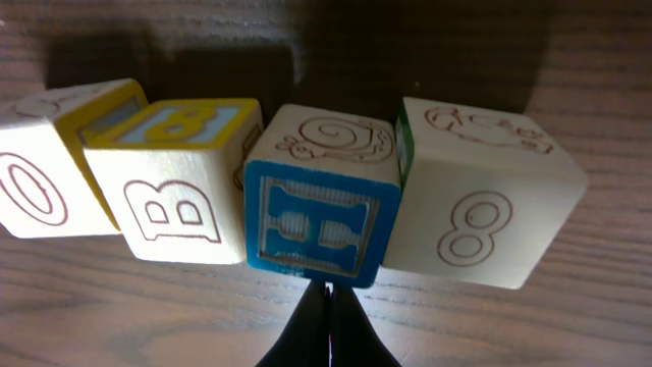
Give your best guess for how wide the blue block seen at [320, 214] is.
29 mm.
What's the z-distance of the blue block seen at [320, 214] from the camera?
64 mm.
